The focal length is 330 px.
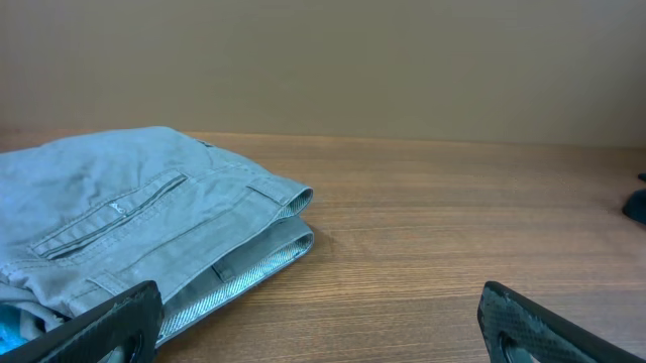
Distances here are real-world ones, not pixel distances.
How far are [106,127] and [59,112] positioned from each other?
7.4 cm

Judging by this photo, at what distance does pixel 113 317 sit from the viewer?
7.3 cm

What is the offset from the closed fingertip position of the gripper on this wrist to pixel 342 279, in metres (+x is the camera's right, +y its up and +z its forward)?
(0.020, -0.066, 0.239)

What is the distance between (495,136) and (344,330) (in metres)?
0.566

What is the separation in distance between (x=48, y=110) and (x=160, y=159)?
0.376 m

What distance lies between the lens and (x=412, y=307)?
0.314 metres

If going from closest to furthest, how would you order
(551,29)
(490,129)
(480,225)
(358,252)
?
(358,252) < (480,225) < (551,29) < (490,129)

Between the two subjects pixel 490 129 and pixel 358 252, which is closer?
pixel 358 252

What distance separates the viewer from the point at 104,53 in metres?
0.511

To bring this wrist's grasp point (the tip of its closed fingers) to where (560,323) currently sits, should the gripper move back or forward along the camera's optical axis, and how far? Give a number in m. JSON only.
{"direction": "back", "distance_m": 0.027}

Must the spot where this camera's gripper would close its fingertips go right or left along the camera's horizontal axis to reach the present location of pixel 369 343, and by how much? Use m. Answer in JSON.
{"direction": "right", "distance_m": 0.040}

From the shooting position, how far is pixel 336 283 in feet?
1.082

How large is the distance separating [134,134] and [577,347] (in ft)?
1.400

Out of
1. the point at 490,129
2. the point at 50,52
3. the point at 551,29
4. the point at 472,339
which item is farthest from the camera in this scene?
the point at 490,129

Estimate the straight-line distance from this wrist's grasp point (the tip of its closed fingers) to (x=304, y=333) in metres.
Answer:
0.208

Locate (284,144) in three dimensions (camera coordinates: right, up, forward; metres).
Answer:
(-0.072, 0.068, 0.590)

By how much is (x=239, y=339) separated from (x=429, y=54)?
528mm

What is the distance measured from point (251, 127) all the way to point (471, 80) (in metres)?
0.417

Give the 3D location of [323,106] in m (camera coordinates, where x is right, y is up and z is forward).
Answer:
(-0.002, 0.140, 0.602)

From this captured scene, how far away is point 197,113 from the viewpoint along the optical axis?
58.3 centimetres

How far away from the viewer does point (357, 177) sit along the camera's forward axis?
51.2 centimetres

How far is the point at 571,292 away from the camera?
34.6 centimetres

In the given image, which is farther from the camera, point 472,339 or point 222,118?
point 222,118

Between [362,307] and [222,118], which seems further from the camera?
[222,118]

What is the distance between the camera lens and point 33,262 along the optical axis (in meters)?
0.225

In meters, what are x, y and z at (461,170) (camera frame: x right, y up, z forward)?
(0.237, 0.020, 0.565)

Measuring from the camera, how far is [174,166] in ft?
1.100
